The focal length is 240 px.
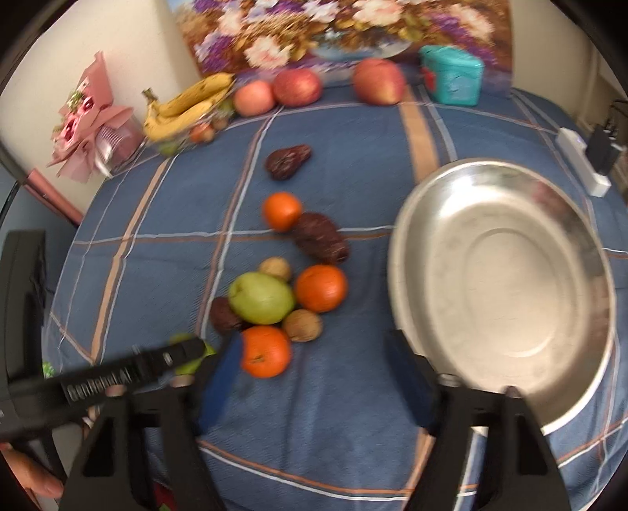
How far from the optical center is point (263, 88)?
1.012ft

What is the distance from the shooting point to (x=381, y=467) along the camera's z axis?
12.4cm

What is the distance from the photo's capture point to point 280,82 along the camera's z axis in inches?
11.45

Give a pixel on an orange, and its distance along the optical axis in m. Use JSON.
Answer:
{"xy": [267, 350], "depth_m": 0.156}

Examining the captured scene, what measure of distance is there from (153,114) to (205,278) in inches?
15.61

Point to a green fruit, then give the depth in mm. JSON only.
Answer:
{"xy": [260, 297], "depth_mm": 157}

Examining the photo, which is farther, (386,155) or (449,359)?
(386,155)

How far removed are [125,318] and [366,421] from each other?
305 millimetres

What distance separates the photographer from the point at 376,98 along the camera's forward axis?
0.864 feet

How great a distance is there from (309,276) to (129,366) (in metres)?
0.129

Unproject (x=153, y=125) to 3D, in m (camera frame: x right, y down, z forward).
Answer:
(-0.307, -0.278, 0.326)

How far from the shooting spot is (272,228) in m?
0.215

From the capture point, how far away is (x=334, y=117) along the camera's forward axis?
0.282 metres

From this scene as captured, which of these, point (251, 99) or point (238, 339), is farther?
point (251, 99)

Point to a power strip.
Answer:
(585, 165)

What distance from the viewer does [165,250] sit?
0.266 m

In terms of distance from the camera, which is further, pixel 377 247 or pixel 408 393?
pixel 377 247

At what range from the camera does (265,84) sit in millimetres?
308

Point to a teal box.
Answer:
(451, 80)

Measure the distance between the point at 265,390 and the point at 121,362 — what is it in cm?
11.6

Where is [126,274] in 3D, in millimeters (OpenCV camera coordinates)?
(-272, 6, 275)

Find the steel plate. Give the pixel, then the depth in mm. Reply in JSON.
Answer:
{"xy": [501, 275], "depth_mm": 157}
